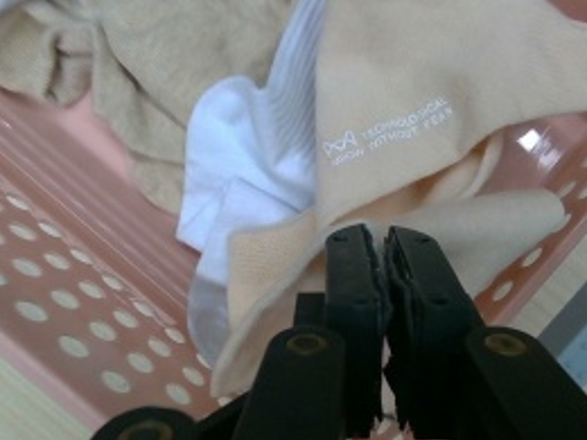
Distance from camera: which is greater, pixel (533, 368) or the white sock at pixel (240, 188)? the white sock at pixel (240, 188)
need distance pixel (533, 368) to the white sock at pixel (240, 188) 13.5cm
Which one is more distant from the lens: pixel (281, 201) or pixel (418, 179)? pixel (281, 201)
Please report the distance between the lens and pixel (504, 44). 17.9cm
